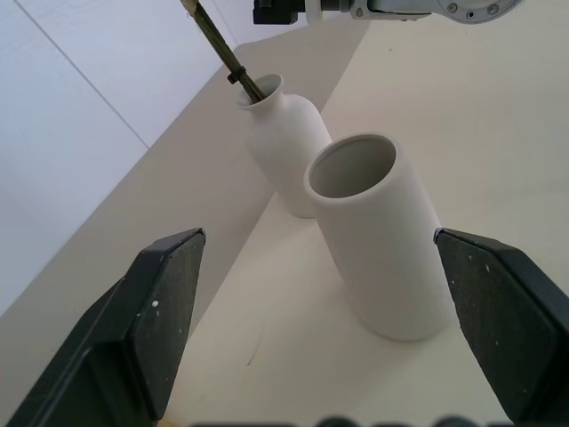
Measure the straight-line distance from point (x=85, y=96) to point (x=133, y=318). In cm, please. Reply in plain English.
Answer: The segment joining point (x=85, y=96) and point (x=133, y=318) has a length of 69.7 cm.
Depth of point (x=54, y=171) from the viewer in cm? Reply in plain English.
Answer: The range from the camera to point (x=54, y=171) is 59.0 cm.
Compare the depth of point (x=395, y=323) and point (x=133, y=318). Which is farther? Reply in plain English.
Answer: As for point (x=395, y=323) and point (x=133, y=318), the farther away is point (x=395, y=323).
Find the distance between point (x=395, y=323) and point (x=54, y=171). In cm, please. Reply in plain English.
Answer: The distance from point (x=395, y=323) to point (x=54, y=171) is 60.8 cm.
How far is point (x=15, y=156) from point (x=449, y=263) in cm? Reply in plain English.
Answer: The distance of point (x=15, y=156) from point (x=449, y=263) is about 66.1 cm.
